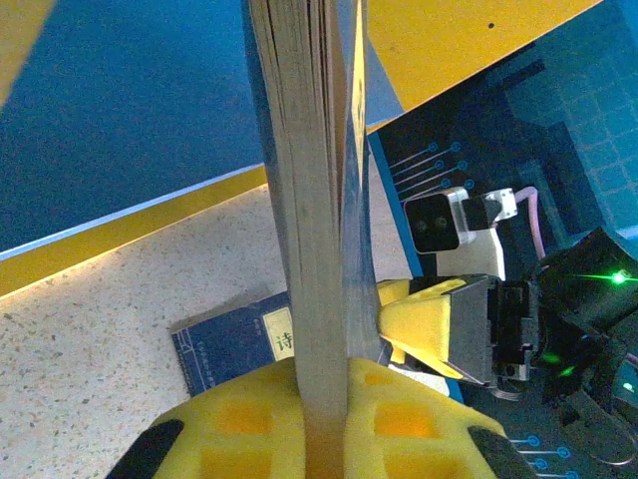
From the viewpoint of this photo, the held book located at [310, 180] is 6.3 cm away.
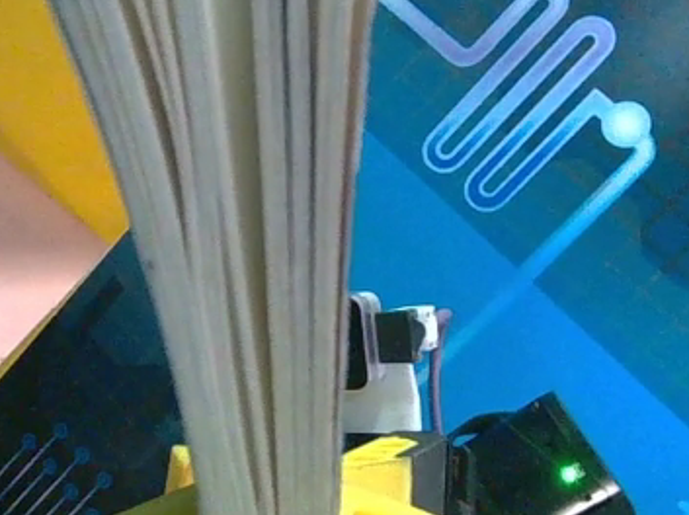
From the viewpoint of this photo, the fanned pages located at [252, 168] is 4.7 cm away.
